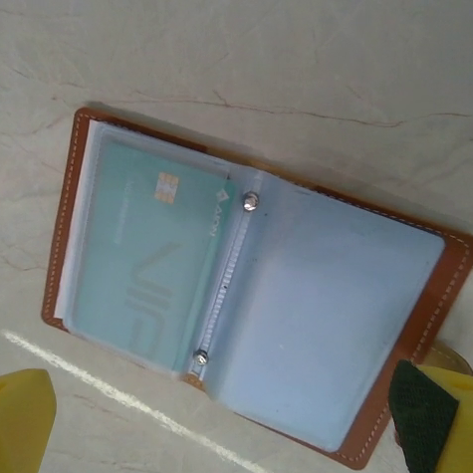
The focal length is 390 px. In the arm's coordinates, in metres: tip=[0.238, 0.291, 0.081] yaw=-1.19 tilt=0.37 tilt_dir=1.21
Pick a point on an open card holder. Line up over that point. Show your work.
Open card holder: pixel (251, 309)
Spot straight below the gripper: (265, 300)
Offset right in the picture ≈ -0.006 m
Offset up in the picture ≈ -0.004 m
Picture right, in the arm's axes = (cos(yaw), sin(yaw)) = (cos(-1.19), sin(-1.19)) = (0.372, -0.928)
Picture up, in the arm's axes = (-sin(yaw), cos(yaw)) = (0.928, 0.372)
Move = offset right × picture right + offset up × picture up = -0.006 × (0.372, -0.928) + (-0.004) × (0.928, 0.372) = (-0.006, 0.004) m
New position = tip + move = (0.238, 0.291) + (-0.006, 0.004) = (0.232, 0.295) m
Length of the move = √((-0.006)² + 0.004²) = 0.007 m
Lined up before moving (within 0.02 m)? 0.007 < 0.02, so yes
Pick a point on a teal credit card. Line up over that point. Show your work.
Teal credit card: pixel (148, 264)
Spot straight below the gripper: (265, 300)
Offset right in the picture ≈ -0.047 m
Offset up in the picture ≈ 0.011 m
Picture right, in the arm's axes = (cos(yaw), sin(yaw)) = (cos(-1.19), sin(-1.19)) = (0.372, -0.928)
Picture up, in the arm's axes = (-sin(yaw), cos(yaw)) = (0.928, 0.372)
Move = offset right × picture right + offset up × picture up = -0.047 × (0.372, -0.928) + 0.011 × (0.928, 0.372) = (-0.007, 0.048) m
New position = tip + move = (0.238, 0.291) + (-0.007, 0.048) = (0.231, 0.339) m
Length of the move = √((-0.007)² + 0.048²) = 0.049 m
Lined up before moving (within 0.02 m)? 0.049 ≥ 0.02, so no
